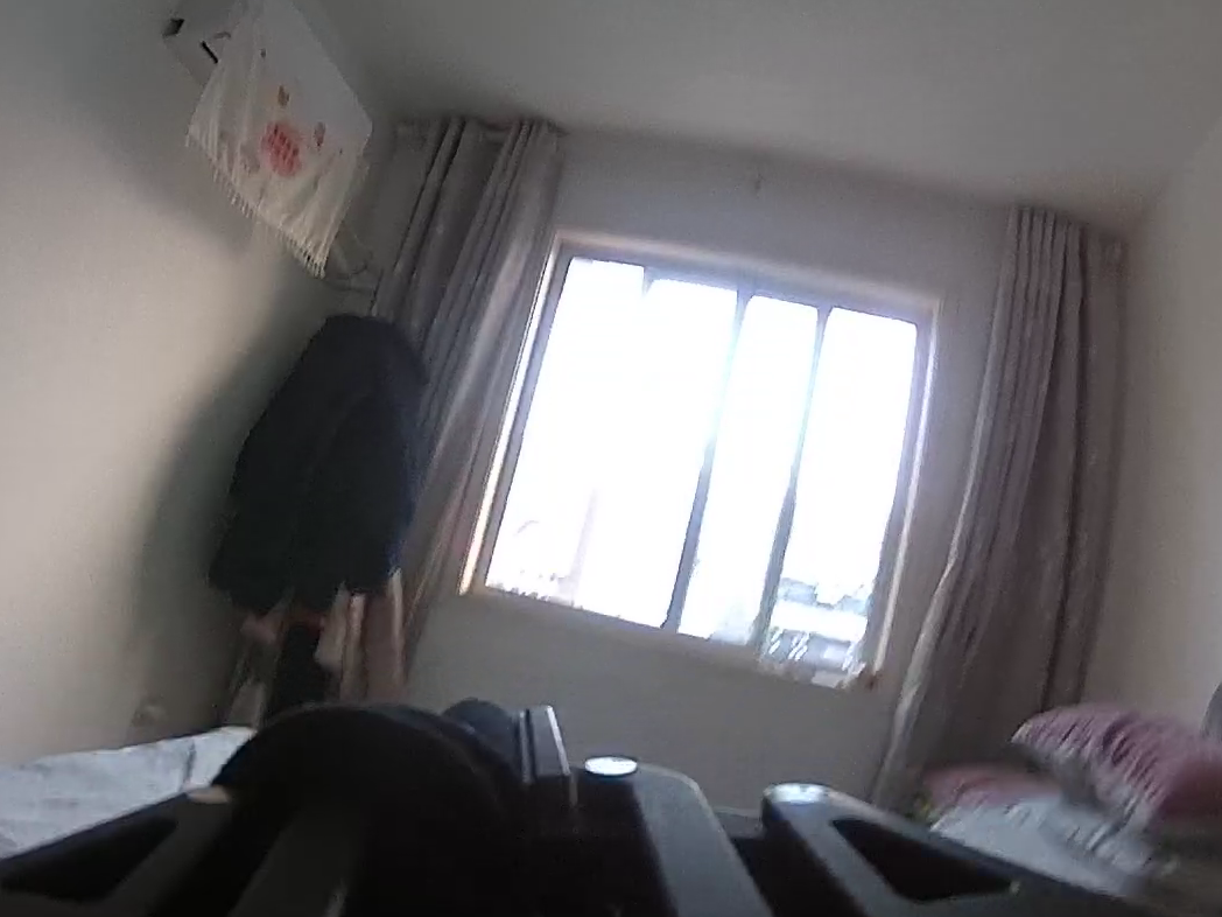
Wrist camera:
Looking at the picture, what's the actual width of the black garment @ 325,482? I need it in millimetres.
about 549 mm
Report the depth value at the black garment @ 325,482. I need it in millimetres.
about 2497 mm
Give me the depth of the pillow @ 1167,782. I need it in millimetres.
about 872 mm
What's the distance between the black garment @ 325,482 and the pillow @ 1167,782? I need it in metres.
about 2.188 m
